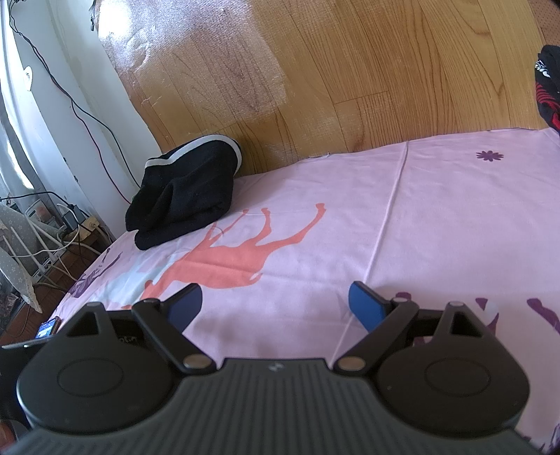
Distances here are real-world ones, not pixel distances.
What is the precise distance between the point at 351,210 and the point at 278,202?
0.338ft

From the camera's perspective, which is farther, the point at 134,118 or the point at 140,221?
the point at 134,118

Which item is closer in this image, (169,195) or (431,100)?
(431,100)

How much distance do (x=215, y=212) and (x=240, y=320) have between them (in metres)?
0.199

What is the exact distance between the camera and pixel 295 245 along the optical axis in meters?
0.225

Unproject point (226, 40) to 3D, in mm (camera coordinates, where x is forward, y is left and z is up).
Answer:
(333, 78, 328)

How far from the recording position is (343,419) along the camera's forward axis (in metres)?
0.042

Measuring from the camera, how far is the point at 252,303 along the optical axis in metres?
0.189

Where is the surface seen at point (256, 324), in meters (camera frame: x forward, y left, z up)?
(0.169, 0.012, -0.058)

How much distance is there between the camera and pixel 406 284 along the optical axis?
0.145m

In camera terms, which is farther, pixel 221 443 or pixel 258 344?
pixel 258 344

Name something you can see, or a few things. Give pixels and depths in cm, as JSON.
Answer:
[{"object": "wooden headboard", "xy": [350, 87], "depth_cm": 32.1}]

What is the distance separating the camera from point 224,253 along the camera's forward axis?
265mm

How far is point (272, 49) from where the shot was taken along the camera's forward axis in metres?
0.323

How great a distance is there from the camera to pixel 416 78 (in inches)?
10.56

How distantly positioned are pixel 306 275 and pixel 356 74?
301mm

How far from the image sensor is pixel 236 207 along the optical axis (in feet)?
1.173

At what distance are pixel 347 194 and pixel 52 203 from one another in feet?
3.090
